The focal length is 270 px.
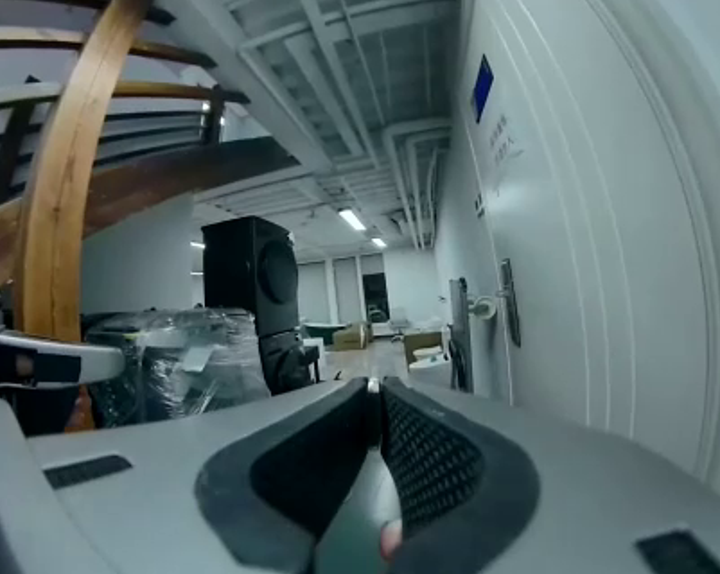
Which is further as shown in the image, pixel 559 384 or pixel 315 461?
pixel 559 384

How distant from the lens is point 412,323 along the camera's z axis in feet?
15.344

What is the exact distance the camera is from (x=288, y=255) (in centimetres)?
213.8

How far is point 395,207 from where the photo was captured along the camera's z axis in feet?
11.879

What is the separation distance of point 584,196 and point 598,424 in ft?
1.564

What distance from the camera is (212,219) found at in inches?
141.35

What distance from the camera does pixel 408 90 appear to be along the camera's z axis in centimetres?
151.0

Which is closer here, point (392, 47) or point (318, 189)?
point (392, 47)

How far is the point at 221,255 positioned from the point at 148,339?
111.1 cm

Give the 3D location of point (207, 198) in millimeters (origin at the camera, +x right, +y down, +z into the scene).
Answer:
(-1791, -982, 2842)

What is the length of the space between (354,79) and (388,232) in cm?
273.7

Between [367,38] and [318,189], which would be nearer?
[367,38]

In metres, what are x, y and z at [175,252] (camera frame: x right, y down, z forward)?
(-1.817, -0.294, 2.399)

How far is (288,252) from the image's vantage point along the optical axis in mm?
2155

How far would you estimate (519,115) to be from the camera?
57.3cm

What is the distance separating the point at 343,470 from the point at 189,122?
357.2 cm

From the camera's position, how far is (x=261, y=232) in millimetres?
1834
